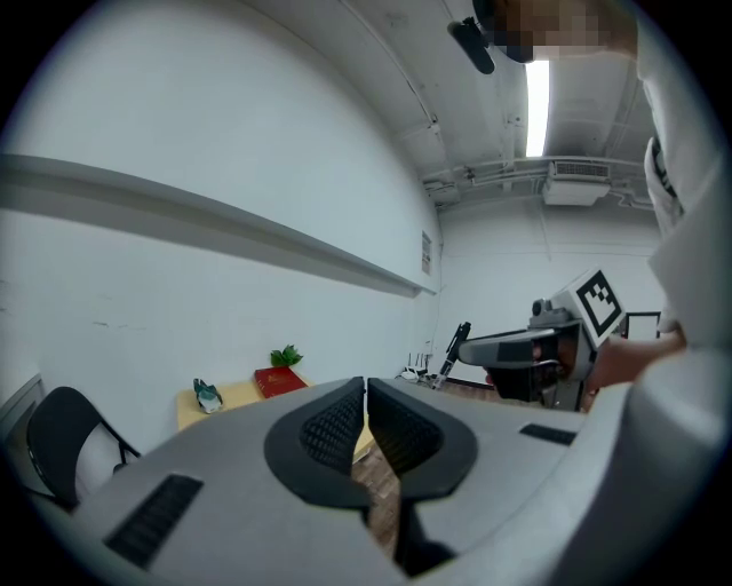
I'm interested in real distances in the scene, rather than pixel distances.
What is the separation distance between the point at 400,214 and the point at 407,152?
1151 millimetres

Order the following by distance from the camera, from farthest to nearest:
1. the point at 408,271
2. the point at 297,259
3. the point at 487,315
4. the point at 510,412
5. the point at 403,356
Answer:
the point at 487,315
the point at 403,356
the point at 408,271
the point at 297,259
the point at 510,412

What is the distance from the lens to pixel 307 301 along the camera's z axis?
1.02 metres

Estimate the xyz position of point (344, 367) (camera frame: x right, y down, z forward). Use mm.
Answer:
(-169, 589, 1278)

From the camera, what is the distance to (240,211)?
1.871 feet

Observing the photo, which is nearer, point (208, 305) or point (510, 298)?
point (208, 305)

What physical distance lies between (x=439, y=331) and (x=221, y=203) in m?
3.10

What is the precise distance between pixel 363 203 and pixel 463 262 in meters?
2.33

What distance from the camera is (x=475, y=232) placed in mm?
2694

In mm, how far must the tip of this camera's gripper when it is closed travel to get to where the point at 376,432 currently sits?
39

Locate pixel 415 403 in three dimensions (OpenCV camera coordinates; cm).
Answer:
(2.4, 5.3, 7.2)

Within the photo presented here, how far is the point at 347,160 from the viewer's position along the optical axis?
1051mm

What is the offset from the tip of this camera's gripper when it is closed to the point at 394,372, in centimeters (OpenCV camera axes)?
(32.2, 90.2, 182.9)

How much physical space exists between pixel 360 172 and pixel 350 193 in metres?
0.28

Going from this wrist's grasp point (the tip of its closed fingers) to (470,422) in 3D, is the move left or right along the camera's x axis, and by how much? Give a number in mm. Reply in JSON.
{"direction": "right", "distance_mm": 32}

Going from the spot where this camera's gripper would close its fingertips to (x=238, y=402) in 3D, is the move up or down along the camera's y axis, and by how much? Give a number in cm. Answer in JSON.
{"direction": "down", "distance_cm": 38.6}

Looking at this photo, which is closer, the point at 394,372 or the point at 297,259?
the point at 297,259

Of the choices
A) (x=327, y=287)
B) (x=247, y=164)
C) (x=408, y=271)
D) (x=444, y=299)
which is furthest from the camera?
(x=444, y=299)

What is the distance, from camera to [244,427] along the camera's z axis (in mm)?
48

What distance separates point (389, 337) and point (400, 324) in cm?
28.5

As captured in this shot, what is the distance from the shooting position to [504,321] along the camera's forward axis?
2.23m

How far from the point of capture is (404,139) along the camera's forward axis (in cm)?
172.8

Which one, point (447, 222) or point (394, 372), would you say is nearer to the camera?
point (394, 372)

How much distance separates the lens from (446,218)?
3.04m

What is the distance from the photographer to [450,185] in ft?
7.80

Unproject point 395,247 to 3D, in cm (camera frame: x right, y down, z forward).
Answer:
(27.2, -42.8, 159.3)

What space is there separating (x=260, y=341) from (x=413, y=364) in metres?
2.05
